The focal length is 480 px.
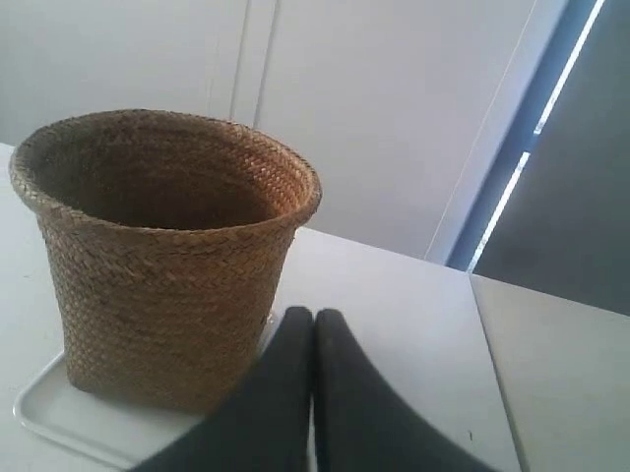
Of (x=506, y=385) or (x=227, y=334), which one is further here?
(x=506, y=385)

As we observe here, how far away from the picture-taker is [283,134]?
1.224 meters

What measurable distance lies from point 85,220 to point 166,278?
75mm

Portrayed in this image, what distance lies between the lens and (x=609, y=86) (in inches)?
40.85

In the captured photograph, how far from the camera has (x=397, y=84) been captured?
1134mm

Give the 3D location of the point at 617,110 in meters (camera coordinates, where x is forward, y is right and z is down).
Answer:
(1.057, 0.656, -0.226)

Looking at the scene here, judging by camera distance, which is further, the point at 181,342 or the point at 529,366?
the point at 529,366

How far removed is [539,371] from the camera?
0.681 meters

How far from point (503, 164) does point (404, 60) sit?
35.9cm

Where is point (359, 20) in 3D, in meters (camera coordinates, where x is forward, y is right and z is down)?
(1.082, 0.103, -0.433)

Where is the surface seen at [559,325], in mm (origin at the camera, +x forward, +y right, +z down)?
(791, 397, 179)

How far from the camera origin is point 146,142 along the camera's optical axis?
0.545 m

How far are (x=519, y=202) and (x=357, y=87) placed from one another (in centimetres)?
47.6

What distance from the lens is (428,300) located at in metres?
0.774

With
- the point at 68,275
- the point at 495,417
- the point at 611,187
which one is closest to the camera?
the point at 68,275

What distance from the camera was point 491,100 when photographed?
3.710 ft

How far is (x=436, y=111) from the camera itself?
3.784 feet

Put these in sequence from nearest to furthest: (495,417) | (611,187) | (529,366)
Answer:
(495,417), (529,366), (611,187)

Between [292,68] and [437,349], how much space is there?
74.8cm

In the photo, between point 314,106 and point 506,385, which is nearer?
point 506,385

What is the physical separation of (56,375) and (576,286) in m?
1.198

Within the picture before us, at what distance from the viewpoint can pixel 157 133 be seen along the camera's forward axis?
0.547m

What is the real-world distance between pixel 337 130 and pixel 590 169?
588 millimetres
